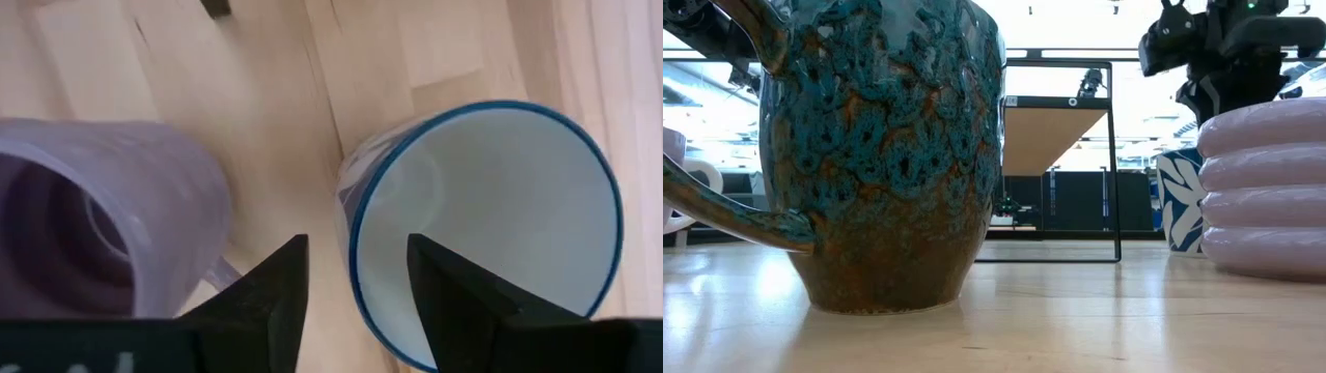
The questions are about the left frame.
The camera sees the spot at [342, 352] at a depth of 21.6 centimeters.
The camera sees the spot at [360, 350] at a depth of 21.7 centimeters.
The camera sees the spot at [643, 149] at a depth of 21.9 centimeters.
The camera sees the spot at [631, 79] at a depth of 21.0 centimeters.
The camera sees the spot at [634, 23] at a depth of 20.5 centimeters.
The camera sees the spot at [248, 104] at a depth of 18.6 centimeters.
